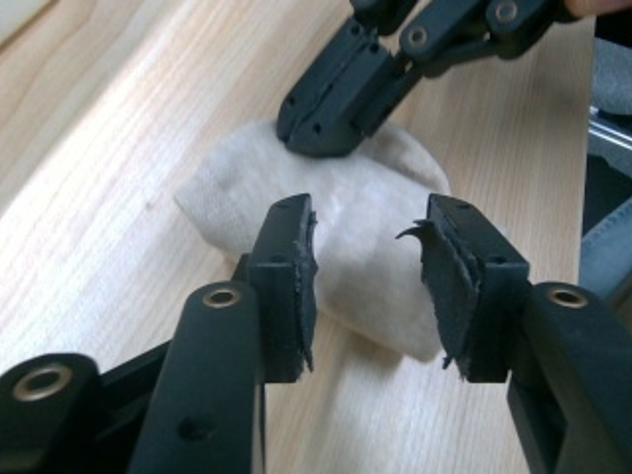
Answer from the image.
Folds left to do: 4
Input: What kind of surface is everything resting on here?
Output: It is a light wooden surface with visible grain, like a tabletop.
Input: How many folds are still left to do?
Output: 4 folds
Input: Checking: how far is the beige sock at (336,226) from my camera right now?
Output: 11.0 cm.
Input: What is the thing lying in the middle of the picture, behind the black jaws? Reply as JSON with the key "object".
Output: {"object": "beige piece of folded fabric"}
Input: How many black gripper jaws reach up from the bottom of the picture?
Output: Two jaws
